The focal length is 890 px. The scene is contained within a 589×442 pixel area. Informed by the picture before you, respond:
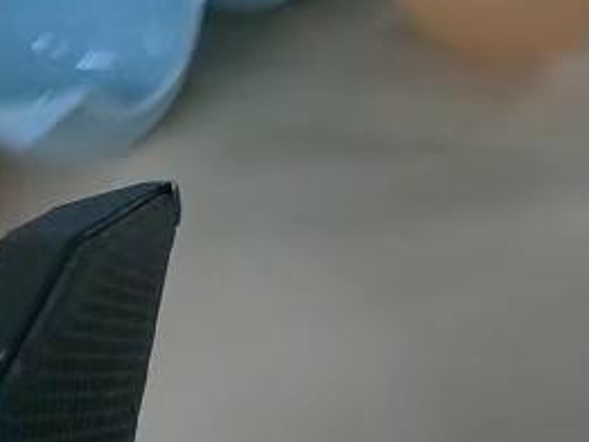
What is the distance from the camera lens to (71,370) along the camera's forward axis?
0.075m

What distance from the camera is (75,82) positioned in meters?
0.174

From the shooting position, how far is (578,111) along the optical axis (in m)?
0.176

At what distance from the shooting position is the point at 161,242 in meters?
0.102

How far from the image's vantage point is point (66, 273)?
7.5cm

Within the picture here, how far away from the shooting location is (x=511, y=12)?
16.3 cm

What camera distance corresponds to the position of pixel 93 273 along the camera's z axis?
79mm

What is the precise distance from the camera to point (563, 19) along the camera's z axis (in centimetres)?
16.2

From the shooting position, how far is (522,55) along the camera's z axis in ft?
0.623
